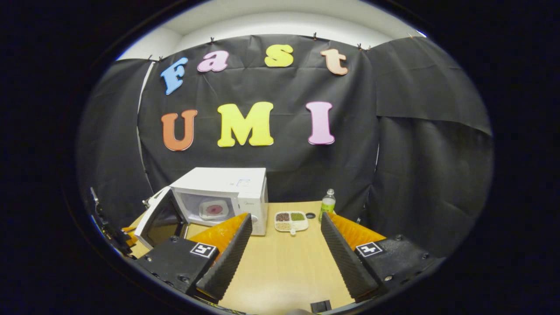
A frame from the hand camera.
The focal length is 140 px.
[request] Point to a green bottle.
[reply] [327, 204]
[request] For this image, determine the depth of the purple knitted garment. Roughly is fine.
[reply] I can't answer that: there isn't a purple knitted garment in the photo.
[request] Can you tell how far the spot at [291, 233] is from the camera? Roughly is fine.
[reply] Approximately 54 centimeters.
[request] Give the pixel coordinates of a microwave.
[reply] [227, 192]
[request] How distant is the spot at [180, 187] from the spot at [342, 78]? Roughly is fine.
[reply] About 115 centimeters apart.
